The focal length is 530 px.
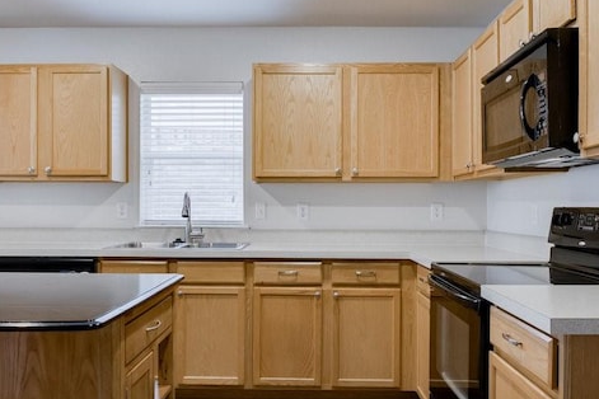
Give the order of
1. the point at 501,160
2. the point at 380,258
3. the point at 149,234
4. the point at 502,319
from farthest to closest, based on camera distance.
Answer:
1. the point at 149,234
2. the point at 380,258
3. the point at 501,160
4. the point at 502,319

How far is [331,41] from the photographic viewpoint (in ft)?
12.2

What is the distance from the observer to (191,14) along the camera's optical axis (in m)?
3.45

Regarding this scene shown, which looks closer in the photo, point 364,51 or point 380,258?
point 380,258

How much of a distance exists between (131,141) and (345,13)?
1692mm

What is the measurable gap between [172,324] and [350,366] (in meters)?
1.47

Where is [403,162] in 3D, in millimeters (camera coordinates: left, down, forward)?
(-658, -237, 3379)

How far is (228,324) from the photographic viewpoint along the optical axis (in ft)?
10.2

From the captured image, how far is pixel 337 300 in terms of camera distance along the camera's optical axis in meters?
3.10

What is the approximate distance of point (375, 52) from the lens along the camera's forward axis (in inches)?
146

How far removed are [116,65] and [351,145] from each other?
175cm

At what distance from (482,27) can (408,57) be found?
0.54 meters

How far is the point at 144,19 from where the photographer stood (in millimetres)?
3554

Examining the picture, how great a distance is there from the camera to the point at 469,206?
3.70m

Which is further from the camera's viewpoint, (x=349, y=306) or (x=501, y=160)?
(x=349, y=306)

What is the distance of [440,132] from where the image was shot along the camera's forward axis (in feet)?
11.1

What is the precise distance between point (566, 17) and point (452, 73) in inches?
56.4

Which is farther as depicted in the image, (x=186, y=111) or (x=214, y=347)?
(x=186, y=111)

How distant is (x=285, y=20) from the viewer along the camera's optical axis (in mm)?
3571

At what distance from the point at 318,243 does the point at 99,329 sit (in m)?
2.45

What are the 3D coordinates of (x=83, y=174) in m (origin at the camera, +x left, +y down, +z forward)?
(1.39, -0.16, 3.36)

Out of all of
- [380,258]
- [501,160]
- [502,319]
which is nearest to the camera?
[502,319]

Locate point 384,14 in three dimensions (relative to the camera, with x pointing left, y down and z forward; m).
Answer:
(-0.55, -1.19, 3.47)
